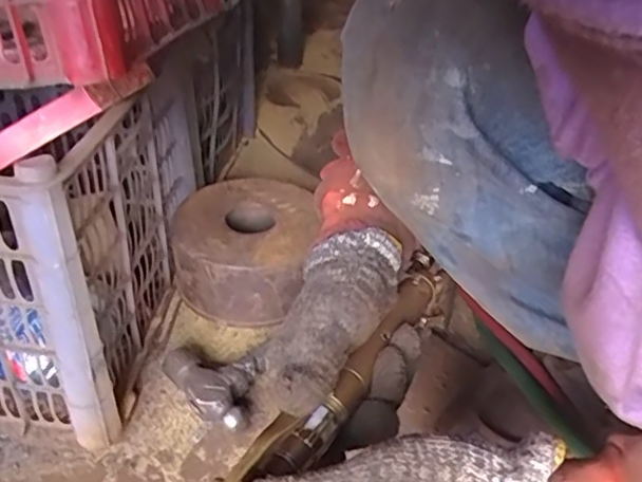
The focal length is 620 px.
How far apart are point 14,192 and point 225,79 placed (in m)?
0.43

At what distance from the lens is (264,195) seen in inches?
26.40

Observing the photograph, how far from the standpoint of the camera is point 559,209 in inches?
10.28

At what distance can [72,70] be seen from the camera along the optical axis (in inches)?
12.66

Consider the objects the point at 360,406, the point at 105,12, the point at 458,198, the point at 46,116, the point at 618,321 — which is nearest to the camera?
the point at 618,321

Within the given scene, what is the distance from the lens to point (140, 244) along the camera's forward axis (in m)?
0.56

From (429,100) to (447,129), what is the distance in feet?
0.04

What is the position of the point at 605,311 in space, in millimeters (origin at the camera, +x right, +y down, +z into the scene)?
(103, 26, 224)

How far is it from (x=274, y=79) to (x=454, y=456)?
91.5cm

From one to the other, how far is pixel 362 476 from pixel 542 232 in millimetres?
141

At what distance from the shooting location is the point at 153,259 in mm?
597

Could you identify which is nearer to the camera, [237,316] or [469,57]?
[469,57]

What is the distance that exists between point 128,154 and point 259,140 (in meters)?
0.46

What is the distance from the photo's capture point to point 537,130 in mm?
249

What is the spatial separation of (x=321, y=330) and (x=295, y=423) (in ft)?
0.18

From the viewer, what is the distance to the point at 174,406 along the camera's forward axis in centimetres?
54.6

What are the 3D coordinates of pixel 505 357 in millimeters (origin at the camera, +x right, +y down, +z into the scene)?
(159, 101, 533)

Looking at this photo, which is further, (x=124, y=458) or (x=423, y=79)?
(x=124, y=458)

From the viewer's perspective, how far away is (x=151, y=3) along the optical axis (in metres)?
0.42

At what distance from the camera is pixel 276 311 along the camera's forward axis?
610 mm

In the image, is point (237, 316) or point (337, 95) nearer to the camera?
point (237, 316)

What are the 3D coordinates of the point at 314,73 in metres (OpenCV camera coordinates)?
(-0.013, -0.311, 1.146)

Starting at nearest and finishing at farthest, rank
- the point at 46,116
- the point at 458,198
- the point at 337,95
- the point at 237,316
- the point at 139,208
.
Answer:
the point at 458,198, the point at 46,116, the point at 139,208, the point at 237,316, the point at 337,95
